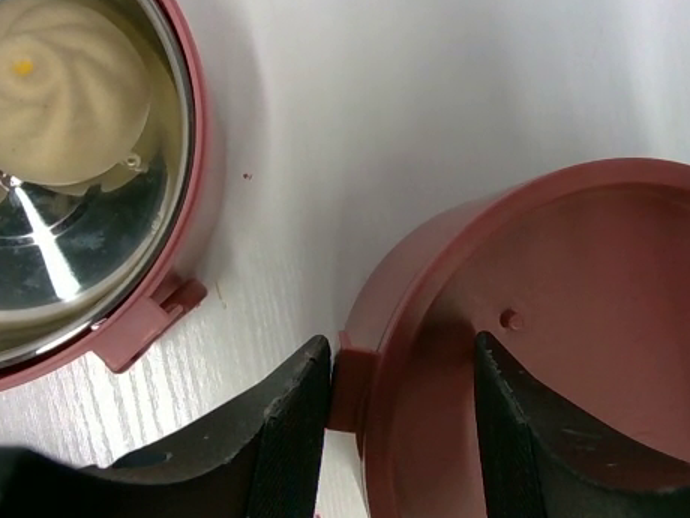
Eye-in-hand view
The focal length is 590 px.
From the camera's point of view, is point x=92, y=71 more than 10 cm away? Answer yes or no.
Yes
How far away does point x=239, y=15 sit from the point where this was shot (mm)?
227 mm
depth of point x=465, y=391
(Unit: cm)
14.8 cm
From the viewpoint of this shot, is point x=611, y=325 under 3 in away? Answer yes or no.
No
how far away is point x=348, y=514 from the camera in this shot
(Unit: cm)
23.3 cm
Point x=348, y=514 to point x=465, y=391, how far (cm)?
11.2 cm
